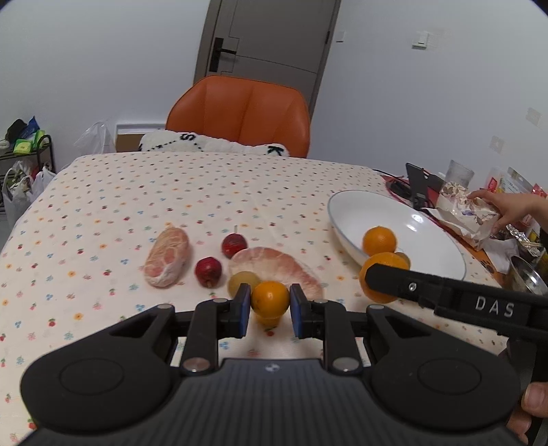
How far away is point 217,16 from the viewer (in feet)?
3.751

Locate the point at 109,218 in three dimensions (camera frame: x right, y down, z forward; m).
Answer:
(-0.192, -0.014, 0.257)

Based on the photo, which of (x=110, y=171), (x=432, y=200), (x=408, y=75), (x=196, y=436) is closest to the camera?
(x=196, y=436)

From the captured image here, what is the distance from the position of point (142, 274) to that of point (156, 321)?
142 mm

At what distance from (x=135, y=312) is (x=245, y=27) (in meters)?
1.724

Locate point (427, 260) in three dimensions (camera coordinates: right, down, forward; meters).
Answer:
(0.219, 0.043, 0.312)

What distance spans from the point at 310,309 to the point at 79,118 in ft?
6.020

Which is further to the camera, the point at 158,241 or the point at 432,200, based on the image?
the point at 432,200

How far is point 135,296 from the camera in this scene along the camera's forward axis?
0.184m

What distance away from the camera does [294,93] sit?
76.2 cm

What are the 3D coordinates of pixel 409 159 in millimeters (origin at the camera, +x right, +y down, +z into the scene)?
(639, -328, 1038)

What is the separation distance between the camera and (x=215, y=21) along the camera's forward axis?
3.798ft

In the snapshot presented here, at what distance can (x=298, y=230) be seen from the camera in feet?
1.047

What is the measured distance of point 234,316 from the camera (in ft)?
0.337

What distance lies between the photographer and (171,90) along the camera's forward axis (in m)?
1.354

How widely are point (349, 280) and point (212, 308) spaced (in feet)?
0.637

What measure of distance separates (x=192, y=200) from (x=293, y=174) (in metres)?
0.224

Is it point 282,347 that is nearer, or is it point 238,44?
point 282,347

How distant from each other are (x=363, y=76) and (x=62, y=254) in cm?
157.6

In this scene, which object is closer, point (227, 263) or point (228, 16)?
point (227, 263)

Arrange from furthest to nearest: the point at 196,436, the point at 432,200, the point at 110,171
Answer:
the point at 432,200, the point at 110,171, the point at 196,436

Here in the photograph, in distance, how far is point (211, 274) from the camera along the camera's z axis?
0.206 metres

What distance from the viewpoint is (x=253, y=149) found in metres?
0.757
